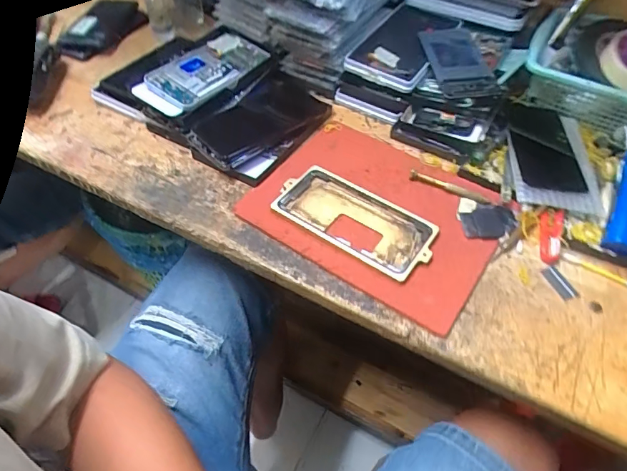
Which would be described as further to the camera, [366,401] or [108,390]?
[366,401]

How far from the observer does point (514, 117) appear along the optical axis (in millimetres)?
572

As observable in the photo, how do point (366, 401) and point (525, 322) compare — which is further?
point (366, 401)

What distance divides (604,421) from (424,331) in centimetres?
15.3

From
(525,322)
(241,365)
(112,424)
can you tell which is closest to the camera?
(112,424)

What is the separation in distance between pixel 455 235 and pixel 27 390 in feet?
1.284

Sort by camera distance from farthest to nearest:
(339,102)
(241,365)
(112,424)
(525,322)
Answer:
(339,102) > (241,365) > (525,322) > (112,424)

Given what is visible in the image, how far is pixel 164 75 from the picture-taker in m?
0.523

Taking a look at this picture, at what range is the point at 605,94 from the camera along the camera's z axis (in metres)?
0.523

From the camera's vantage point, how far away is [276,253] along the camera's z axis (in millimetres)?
446

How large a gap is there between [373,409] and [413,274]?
1.852ft

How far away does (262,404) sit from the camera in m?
0.813

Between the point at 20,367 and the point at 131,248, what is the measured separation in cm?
50.7

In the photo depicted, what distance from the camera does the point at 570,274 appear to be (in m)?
0.446

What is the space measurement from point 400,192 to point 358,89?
0.541ft

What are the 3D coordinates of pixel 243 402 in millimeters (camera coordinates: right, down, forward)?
(-85, 202, 541)

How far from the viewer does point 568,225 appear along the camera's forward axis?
47.4cm

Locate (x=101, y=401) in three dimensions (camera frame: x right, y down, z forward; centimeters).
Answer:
(-16.6, 13.0, 35.1)

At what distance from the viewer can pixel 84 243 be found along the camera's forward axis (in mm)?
1022

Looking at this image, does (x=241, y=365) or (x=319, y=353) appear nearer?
(x=241, y=365)

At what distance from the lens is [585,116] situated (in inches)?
22.29

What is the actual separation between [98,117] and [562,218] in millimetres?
554

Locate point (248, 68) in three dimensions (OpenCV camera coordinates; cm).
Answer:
(-8.2, -21.0, 56.2)
